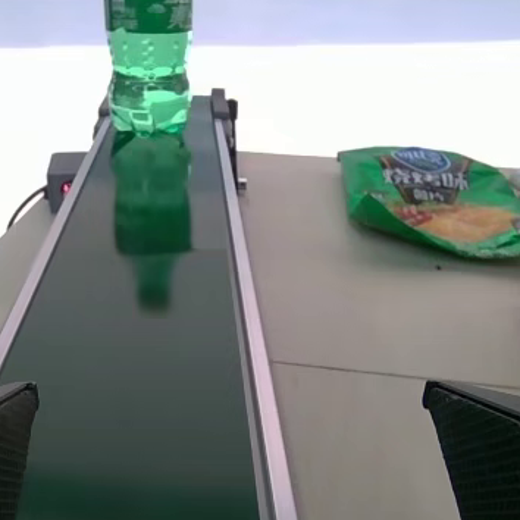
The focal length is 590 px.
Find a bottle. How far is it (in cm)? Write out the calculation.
Position in the image: (147, 19)
Edges: (113, 62), (185, 62)
Size in the image = 185 - 113 = 72 px
Real size: about 5.3 cm
Distance from the camera = focal length * real size / size in the image = 590 * 5.3 / 72 = 43.4 cm
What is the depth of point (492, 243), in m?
0.397
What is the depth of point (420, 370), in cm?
31.1
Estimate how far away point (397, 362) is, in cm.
31.7
